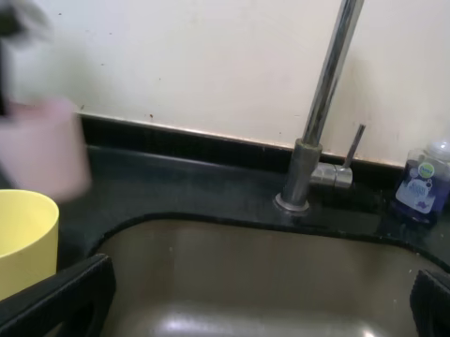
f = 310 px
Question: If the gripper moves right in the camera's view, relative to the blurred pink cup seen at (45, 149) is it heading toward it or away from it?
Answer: away from it

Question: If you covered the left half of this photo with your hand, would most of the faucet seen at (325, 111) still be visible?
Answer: yes

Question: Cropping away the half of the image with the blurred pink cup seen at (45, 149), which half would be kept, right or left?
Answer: right

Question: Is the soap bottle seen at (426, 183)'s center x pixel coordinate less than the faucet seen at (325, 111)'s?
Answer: no

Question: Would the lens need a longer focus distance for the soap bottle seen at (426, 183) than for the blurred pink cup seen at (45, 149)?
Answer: yes

